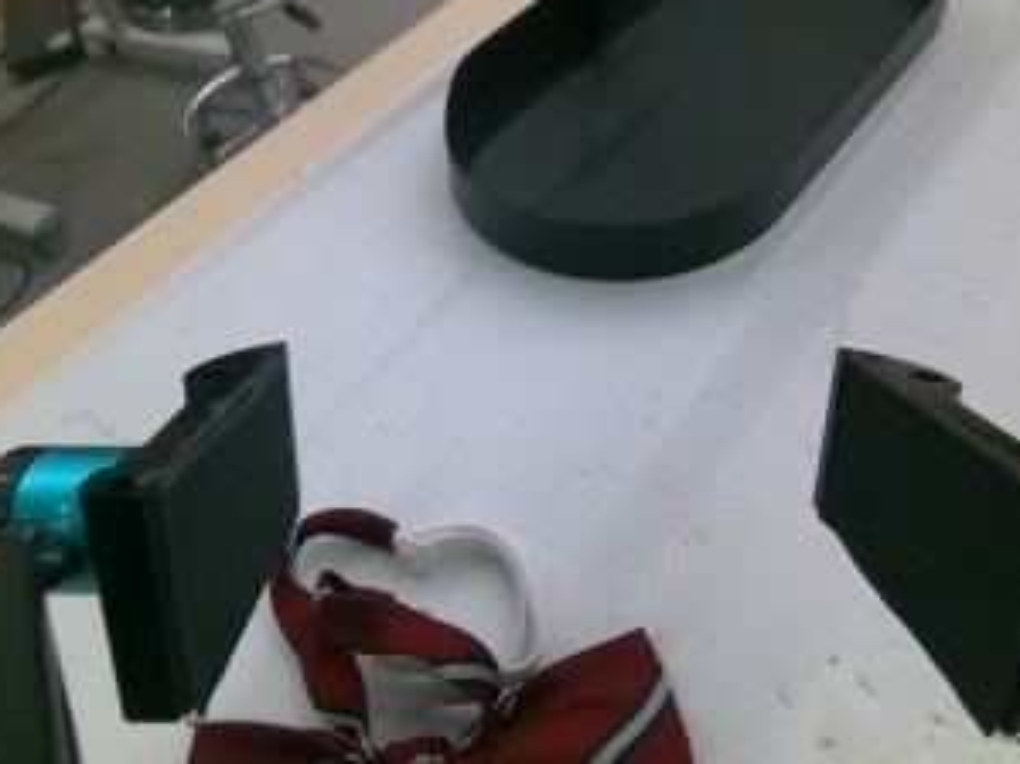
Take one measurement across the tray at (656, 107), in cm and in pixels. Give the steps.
Physical size ≈ 17.8 cm
Edges: (448, 112), (868, 112)
Apparent size = 868 − 448 = 420 px
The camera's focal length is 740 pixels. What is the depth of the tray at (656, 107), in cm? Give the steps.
Depth = focal length × physical size / apparent size = 740 × 17.8 / 420 = 31.4 cm
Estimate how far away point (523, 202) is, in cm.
32.0
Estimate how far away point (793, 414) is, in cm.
24.0
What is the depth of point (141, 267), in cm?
35.6
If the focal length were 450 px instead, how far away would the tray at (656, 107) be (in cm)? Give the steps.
Depth = focal length × physical size / apparent size = 450 × 17.8 / 420 = 19.1 cm
